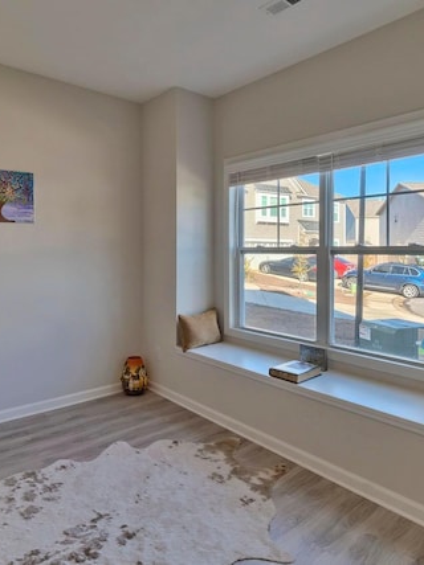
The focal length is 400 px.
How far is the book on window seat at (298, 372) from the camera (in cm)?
266.5
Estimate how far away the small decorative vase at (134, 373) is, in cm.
367.8
